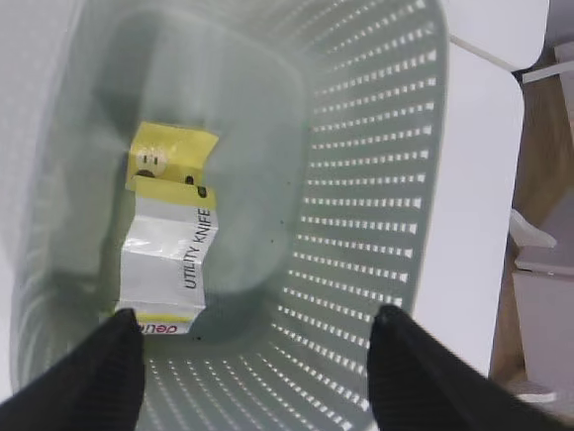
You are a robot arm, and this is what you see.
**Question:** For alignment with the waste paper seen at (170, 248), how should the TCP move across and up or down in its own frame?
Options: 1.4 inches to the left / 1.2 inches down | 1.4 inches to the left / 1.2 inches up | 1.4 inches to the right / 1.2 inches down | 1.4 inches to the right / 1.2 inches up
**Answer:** 1.4 inches to the left / 1.2 inches down

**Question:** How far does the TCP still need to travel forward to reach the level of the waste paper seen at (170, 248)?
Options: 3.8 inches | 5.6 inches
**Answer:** 3.8 inches

